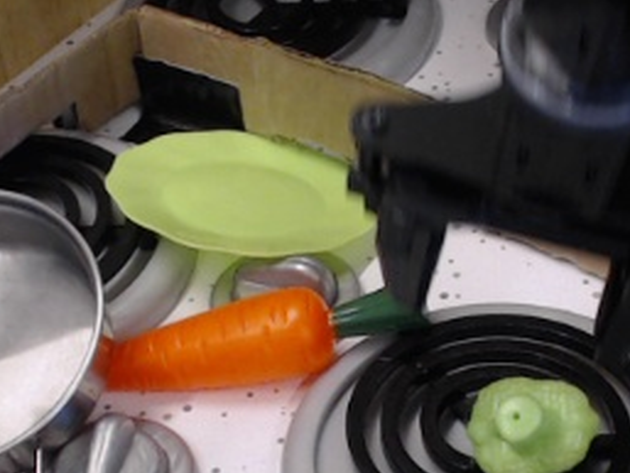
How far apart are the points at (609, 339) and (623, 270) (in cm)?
2.9
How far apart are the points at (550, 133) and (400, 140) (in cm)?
4.4
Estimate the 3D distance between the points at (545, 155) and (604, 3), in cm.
5.7
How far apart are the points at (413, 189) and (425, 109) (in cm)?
2.0
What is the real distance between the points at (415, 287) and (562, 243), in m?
0.044
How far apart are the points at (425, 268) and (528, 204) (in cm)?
4.4
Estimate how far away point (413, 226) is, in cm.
37.5
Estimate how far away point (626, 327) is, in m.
0.389
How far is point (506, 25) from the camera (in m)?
0.323
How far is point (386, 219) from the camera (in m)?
0.375
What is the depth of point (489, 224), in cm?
38.2
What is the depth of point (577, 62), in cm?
30.8
